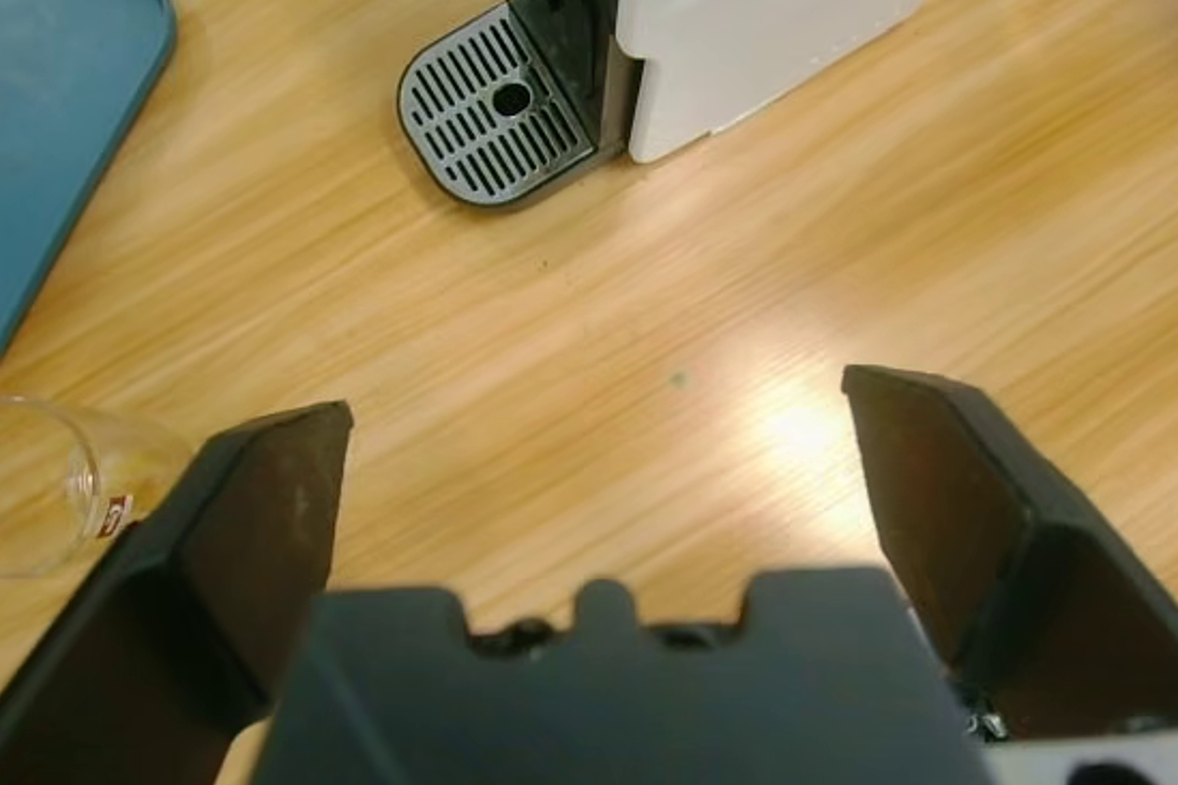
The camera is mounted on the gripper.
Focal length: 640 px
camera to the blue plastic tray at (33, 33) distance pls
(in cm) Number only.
31.7

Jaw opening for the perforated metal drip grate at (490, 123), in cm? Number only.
7.4

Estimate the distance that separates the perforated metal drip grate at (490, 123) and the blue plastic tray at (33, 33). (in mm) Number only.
246

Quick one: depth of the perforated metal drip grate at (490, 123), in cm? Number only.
30.9

